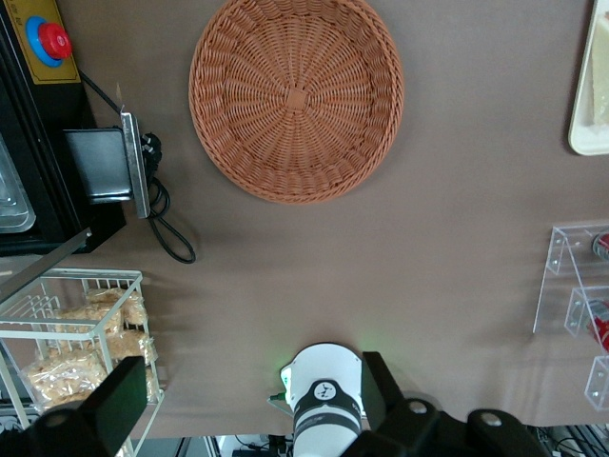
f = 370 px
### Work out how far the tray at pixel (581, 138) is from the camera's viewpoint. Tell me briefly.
Roughly 55.6 cm from the viewpoint.

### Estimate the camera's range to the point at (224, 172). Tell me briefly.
Its depth is about 54.7 cm.

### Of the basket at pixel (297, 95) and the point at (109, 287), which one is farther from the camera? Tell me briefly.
The point at (109, 287), it's more distant.

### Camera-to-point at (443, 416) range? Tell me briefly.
Maybe 10.5 cm.

